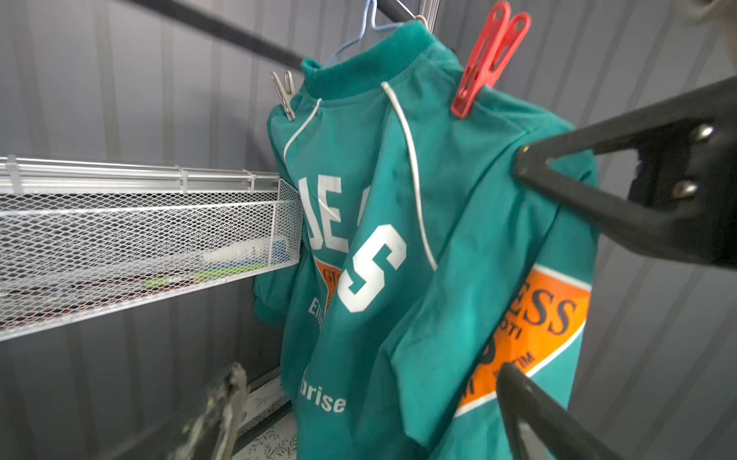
Query: How much up-down offset separates the red plastic clothespin from the TCP's approach line in the tool frame?
A) 11 centimeters down
B) 11 centimeters up
Result: B
Query: How far do I shift left or right to line up with the white basket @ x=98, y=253?
A) 29 centimeters left
B) 29 centimeters right
Result: A
Query: Tell me the sideways distance I'd have to cover to line up with the red plastic clothespin.
A) 7 centimeters left
B) 7 centimeters right
Result: B
Query: What's the approach distance from the fingertips to the red plastic clothespin?
A) 40 centimeters
B) 10 centimeters
C) 26 centimeters
D) 16 centimeters
Result: B
Query: Tool tip moves 40 centimeters along its heading. Still short of the white basket afterwards?
A) Yes
B) No
Result: B
